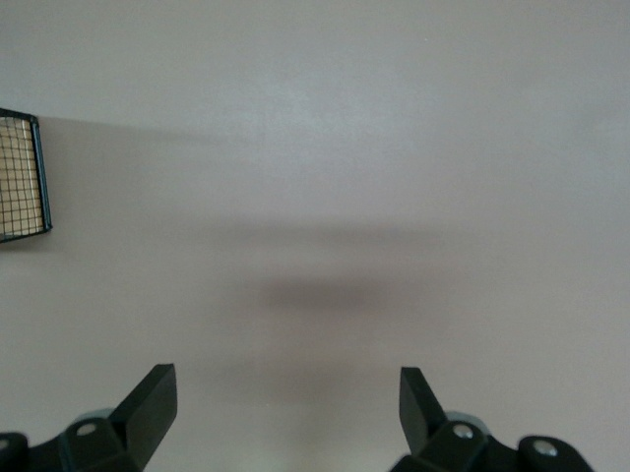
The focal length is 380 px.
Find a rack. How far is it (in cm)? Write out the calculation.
Position in the image: (22, 177)
Edge pixels: (26, 114), (26, 237)
Size in pixels = 237 - 114 = 123 px
Real size ≈ 16.1 cm
Distance from the camera = focal length · real size / size in pixels = 380 · 16.1 / 123 = 49.7 cm
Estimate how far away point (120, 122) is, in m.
0.505
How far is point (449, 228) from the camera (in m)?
0.533
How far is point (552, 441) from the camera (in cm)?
9.8
